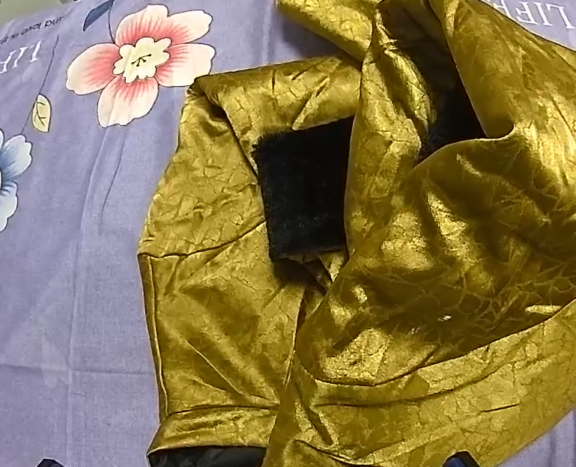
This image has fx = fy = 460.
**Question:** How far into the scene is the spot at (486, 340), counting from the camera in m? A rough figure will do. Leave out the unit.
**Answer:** 0.22

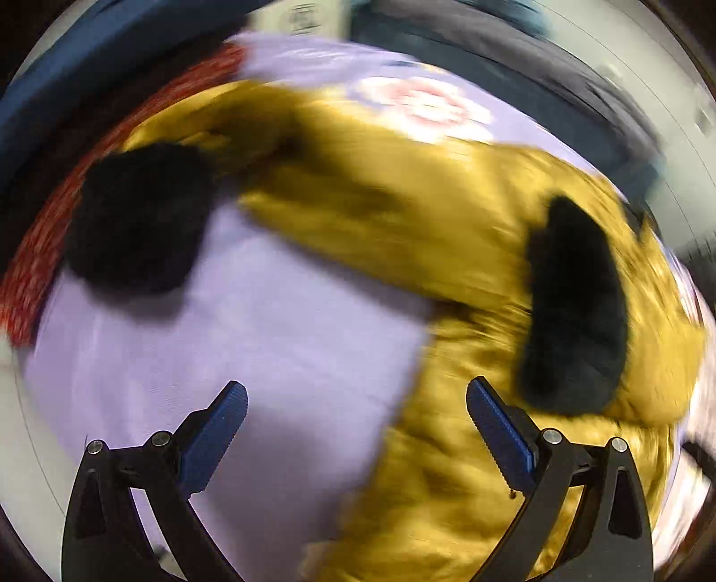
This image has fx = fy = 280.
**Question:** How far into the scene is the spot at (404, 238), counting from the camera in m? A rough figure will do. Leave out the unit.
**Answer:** 0.20

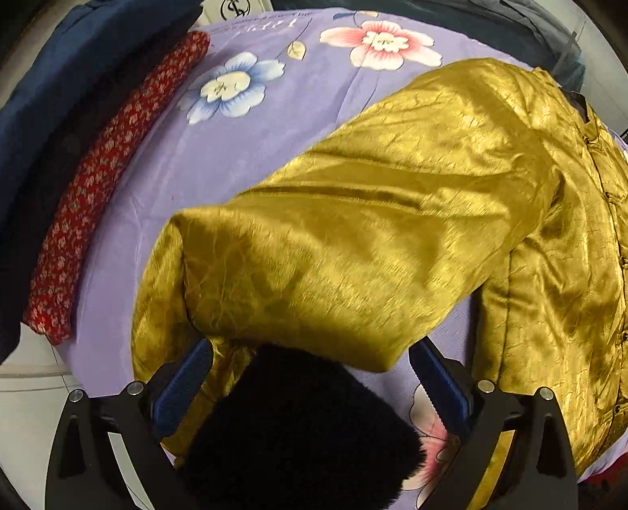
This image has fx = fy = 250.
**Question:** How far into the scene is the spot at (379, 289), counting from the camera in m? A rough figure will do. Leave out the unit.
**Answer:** 0.10

